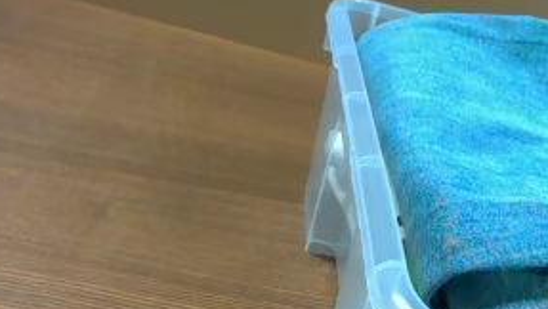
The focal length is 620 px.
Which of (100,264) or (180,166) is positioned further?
(180,166)

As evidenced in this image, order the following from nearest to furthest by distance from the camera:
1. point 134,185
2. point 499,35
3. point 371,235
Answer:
1. point 371,235
2. point 499,35
3. point 134,185

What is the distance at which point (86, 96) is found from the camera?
0.47 m

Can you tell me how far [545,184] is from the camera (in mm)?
249

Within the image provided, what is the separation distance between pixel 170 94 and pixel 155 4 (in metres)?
0.14

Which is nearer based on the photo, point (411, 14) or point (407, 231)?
point (407, 231)

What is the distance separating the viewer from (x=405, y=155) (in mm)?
259

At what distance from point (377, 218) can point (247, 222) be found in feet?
0.67

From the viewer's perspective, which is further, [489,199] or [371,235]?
[489,199]

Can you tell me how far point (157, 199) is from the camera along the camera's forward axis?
393mm

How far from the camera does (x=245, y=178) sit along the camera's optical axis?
1.410ft

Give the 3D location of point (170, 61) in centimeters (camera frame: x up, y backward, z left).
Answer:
(7.9, -54.7, 8.5)

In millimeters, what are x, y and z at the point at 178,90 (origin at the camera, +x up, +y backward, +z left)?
(51, -510, 73)

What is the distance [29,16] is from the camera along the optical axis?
55.5 centimetres

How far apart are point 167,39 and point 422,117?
351 mm

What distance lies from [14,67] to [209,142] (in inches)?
6.01

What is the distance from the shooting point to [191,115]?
1.586 ft

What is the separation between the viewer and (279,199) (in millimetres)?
420

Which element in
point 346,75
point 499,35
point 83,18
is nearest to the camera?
point 346,75

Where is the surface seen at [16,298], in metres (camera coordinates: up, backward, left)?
(-0.067, -0.310, 0.118)

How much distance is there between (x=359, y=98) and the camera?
267 millimetres

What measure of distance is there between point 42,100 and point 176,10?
0.621ft

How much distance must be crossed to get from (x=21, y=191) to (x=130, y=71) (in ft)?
0.56
